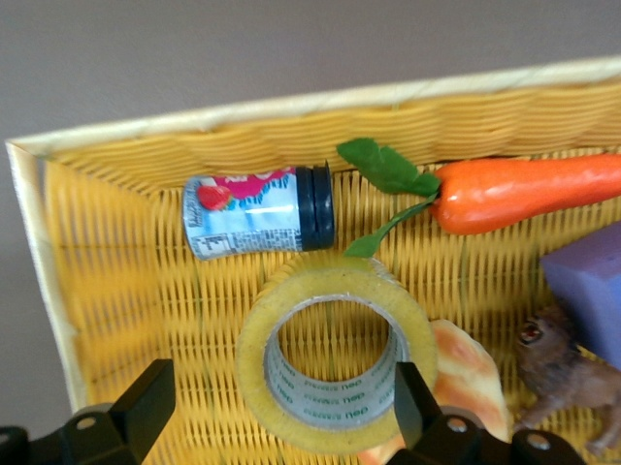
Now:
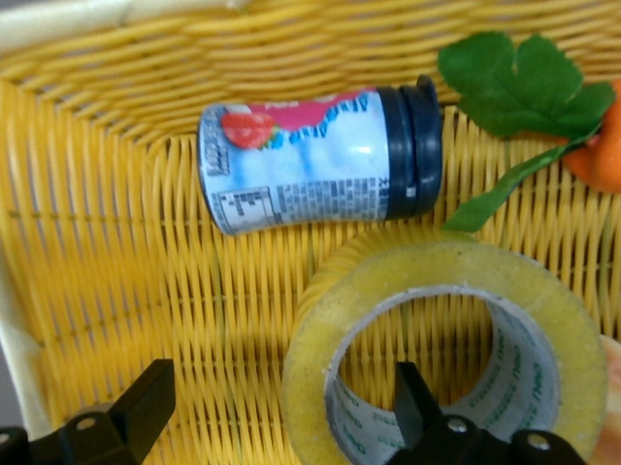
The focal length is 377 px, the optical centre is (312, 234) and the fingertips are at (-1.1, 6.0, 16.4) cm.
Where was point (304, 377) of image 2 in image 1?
[249, 351]
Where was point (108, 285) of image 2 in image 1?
[120, 291]
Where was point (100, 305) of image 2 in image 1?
[115, 305]
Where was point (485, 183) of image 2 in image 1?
[380, 222]
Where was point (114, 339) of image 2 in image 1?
[124, 327]
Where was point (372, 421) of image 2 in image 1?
[302, 385]
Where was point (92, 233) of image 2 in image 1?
[110, 256]
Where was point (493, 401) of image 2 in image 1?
[383, 371]
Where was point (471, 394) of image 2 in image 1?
[373, 367]
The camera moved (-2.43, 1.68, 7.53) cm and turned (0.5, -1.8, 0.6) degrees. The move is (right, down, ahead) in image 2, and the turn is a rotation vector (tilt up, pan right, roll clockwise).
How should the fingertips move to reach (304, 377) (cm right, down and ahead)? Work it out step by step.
Same point in image 1: (249, 351)
Lens distortion: small
With the camera's turn undone = (249, 351) rotated by (-0.5, 1.8, -0.6) degrees = (262, 355)
Disparity in x = 262 - 304 = -42 px
Pixels from centre = 262 - 312 = -50 px
Depth = (focal length * move right - pixels from centre * move ahead) / disparity = (377 * (-2.43) - (-50) * 7.53) / (-42) = (-916.11 - (-376.5)) / (-42) = -539.61 / (-42) = 12.8 cm
Right of the camera = (x - centre x) * depth / focal length = (304 - 312) * 12.8 / 377 = -0.3 cm
Down from the camera = (y - centre y) * depth / focal length = (377 - 234) * 12.8 / 377 = 4.9 cm
From the fingertips = (right, down, depth) - fingertips = (-0.3, 4.9, 12.8) - (-1.1, 6.0, 16.4) = (0.8, -1.1, -3.6) cm
Between the fingers? maybe
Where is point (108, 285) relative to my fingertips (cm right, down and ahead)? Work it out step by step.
Same point in image 1: (120, 291)
Lens distortion: small
With the camera's turn undone = (120, 291) rotated by (-0.5, 1.8, -0.6) degrees = (135, 295)
Disparity in x = 135 - 108 = 27 px
Pixels from centre = 135 - 312 = -177 px
Depth = (focal length * move right - pixels from centre * move ahead) / disparity = (377 * (-2.43) - (-177) * 7.53) / 27 = (-916.11 - (-1332.81)) / 27 = 416.7 / 27 = 15.4 cm
Right of the camera = (x - centre x) * depth / focal length = (108 - 312) * 15.4 / 377 = -8.3 cm
Down from the camera = (y - centre y) * depth / focal length = (285 - 234) * 15.4 / 377 = 2.1 cm
From the fingertips = (right, down, depth) - fingertips = (-8.3, 2.1, 15.4) - (-1.1, 6.0, 16.4) = (-7.2, -3.9, -1.0) cm
Between the fingers? no
